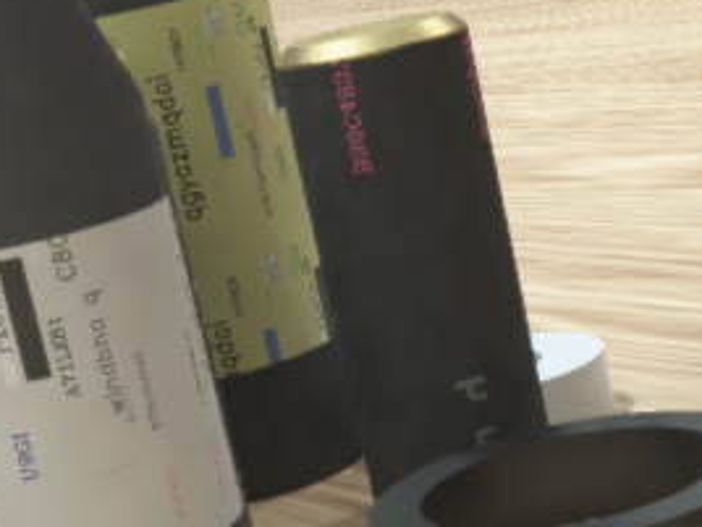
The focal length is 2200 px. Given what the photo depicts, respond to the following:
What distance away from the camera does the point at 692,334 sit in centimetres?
74.9

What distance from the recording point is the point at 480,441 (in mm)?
592

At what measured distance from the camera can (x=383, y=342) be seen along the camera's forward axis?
1.936ft

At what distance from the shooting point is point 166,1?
637mm

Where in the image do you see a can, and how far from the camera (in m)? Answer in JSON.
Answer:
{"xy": [412, 239], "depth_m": 0.581}

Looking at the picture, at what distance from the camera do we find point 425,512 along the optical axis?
0.545 m
